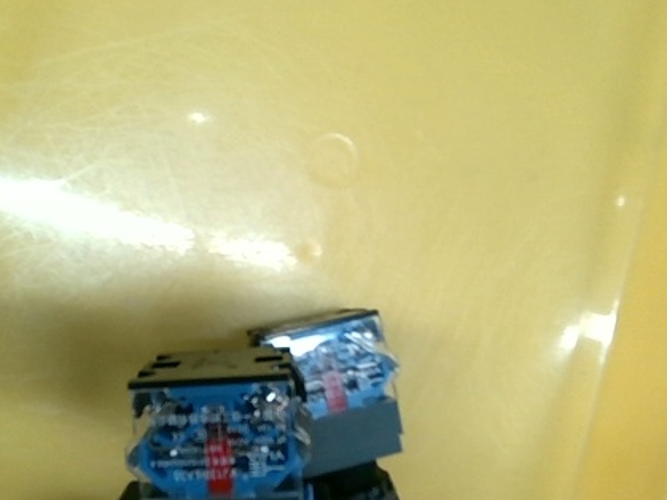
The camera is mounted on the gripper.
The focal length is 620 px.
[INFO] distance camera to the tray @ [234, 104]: 18.3 cm
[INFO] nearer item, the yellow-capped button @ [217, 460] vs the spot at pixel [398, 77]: the yellow-capped button @ [217, 460]
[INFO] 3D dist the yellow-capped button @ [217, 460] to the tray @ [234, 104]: 10.7 cm
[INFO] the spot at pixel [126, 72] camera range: 17.5 cm
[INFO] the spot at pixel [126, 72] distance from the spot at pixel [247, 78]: 3.5 cm
